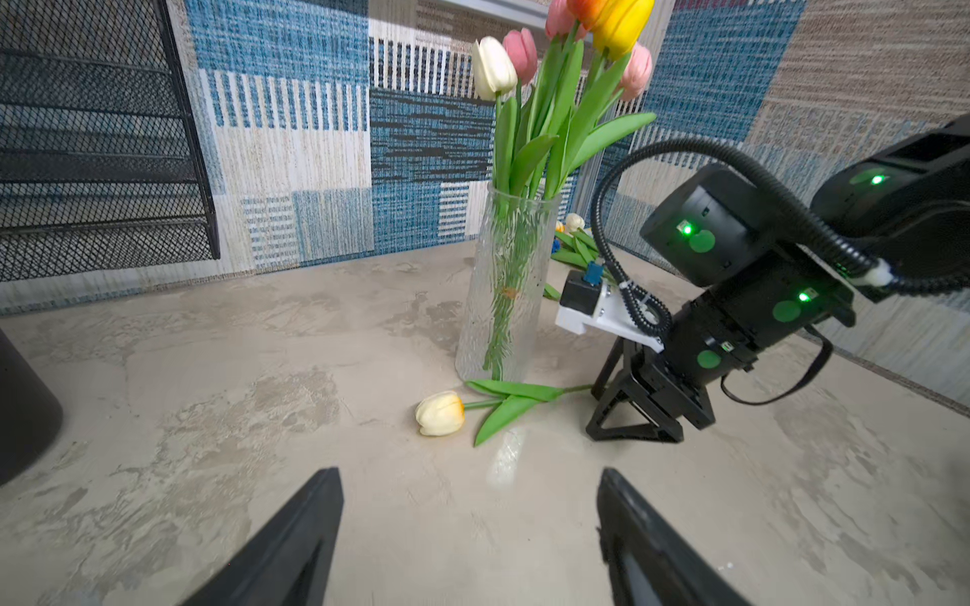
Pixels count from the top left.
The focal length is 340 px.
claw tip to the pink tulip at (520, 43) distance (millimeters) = 319
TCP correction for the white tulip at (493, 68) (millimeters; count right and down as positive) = [26, -116]
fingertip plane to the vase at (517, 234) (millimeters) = 220
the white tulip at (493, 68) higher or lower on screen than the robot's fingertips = higher
